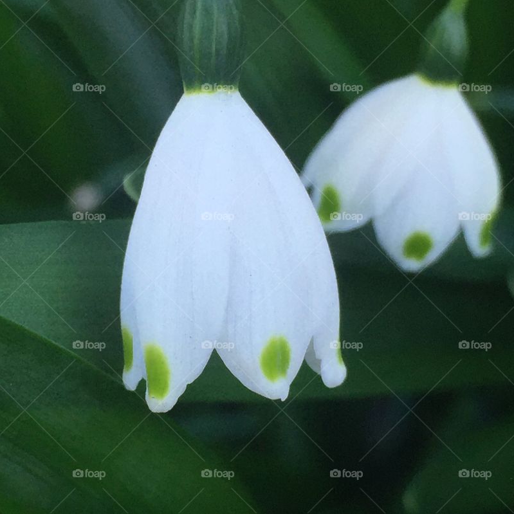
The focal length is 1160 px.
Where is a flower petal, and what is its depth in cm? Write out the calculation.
Pixel: (179, 251)
Opposite edges: (161, 408), (197, 94)
Apparent size = √((197 − 161)² + (408 − 94)²) = 316 px
Actual size ≈ 1.9 cm
Depth = focal length × actual size ÷ apparent size = 1160 × 1.9 ÷ 316 = 7.0 cm
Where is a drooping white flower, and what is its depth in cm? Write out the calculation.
Pixel: (226, 261)
Opposite edges: (211, 94), (244, 385)
Apparent size = √((244 − 211)² + (385 − 94)²) = 293 px
Actual size ≈ 1.8 cm
Depth = focal length × actual size ÷ apparent size = 1160 × 1.8 ÷ 293 = 7.1 cm
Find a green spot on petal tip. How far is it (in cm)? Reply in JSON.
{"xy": [157, 371], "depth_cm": 7.2}
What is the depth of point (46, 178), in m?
0.085
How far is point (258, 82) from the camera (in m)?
0.081
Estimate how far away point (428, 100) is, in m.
0.076
